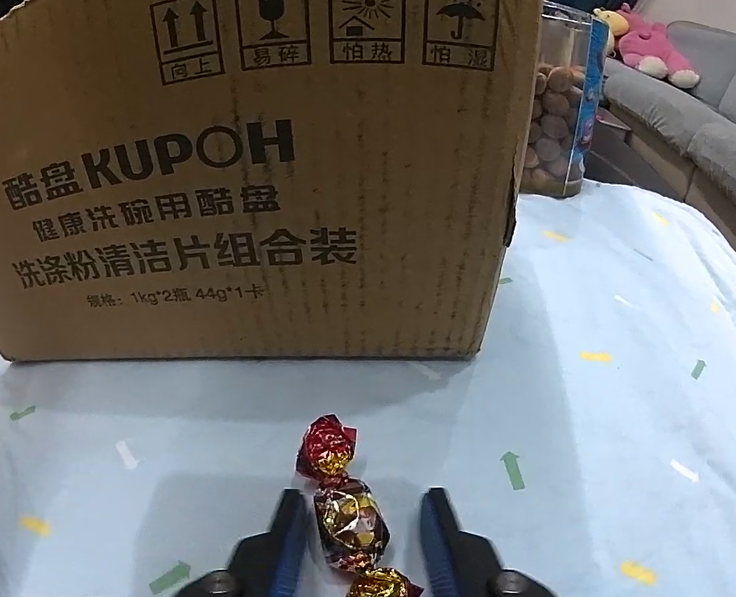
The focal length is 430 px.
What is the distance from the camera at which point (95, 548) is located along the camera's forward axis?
0.335 feet

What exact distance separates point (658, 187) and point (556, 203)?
0.183m

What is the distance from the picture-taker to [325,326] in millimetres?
151

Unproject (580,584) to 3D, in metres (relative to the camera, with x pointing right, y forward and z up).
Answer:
(0.064, 0.095, -0.080)

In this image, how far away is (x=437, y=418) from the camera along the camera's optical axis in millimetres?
144

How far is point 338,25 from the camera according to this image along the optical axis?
3.42 inches

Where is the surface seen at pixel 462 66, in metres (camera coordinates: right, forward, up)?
(0.022, 0.093, 0.058)

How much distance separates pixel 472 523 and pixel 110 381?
153mm

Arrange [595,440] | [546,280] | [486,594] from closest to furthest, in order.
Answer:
[486,594] → [595,440] → [546,280]

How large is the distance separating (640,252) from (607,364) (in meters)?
0.117

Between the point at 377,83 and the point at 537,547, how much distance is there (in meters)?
0.135

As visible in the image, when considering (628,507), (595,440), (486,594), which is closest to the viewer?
(486,594)

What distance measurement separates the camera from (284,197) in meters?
0.118

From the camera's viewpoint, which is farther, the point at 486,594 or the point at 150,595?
the point at 150,595

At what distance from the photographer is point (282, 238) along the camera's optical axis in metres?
0.127

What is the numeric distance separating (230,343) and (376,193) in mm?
81

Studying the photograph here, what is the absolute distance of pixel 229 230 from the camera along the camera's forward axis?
0.125m

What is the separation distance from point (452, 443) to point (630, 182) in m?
0.351

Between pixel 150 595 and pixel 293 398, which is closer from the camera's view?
pixel 150 595

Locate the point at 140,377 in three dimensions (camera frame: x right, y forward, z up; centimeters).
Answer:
(-9.5, 16.0, -2.9)

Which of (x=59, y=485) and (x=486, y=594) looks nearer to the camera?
(x=486, y=594)

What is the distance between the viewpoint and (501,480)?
0.409 ft

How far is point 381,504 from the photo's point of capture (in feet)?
0.392
